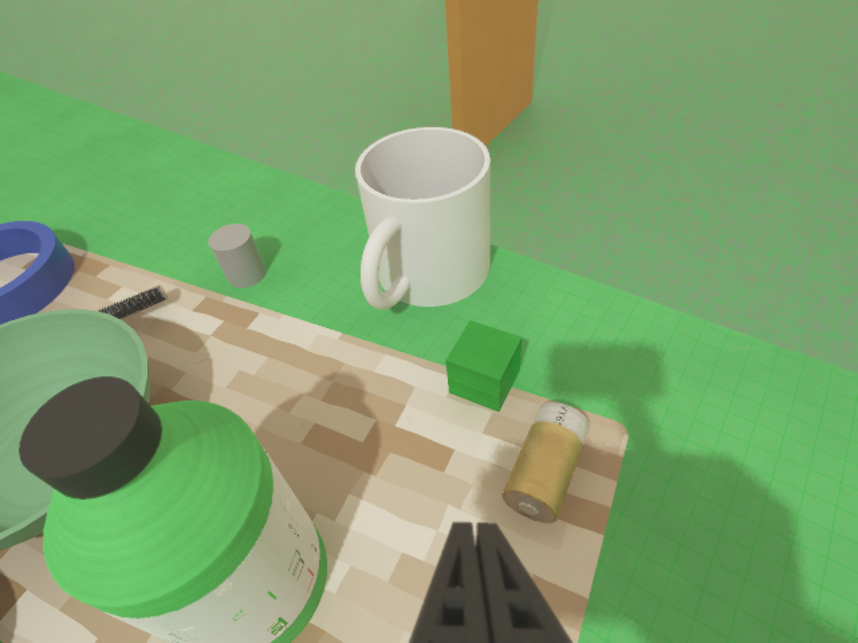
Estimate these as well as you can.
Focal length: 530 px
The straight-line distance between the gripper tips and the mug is 220mm.
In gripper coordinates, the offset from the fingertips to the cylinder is 136mm left, 35mm up and 264mm forward.
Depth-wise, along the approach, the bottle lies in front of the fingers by 49mm.
